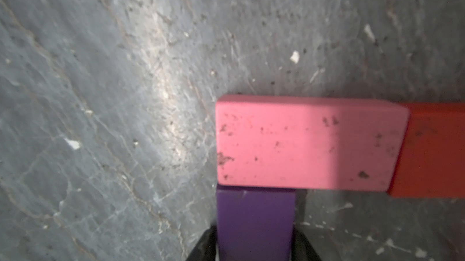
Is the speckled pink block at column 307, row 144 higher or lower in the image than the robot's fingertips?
higher
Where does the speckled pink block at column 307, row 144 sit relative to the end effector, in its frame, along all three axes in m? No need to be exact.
right 0.02 meters; up 0.05 meters; back 0.01 meters
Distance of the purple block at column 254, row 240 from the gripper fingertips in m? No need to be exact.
around 0.02 meters
